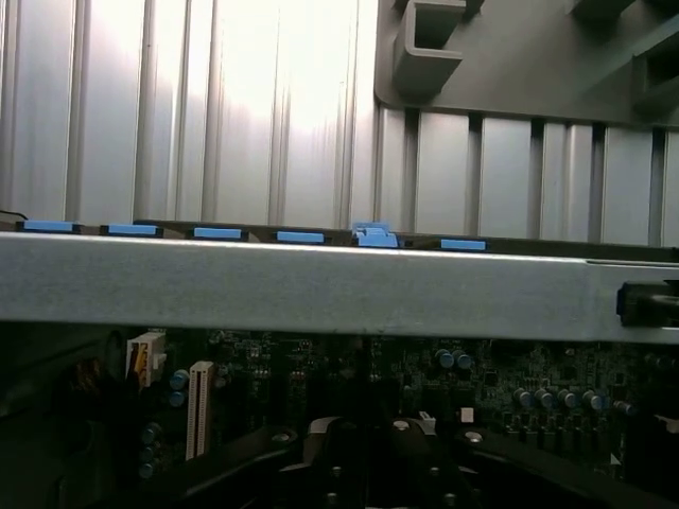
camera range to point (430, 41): 0.239 meters
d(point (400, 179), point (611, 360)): 0.161 meters
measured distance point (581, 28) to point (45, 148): 0.331 meters
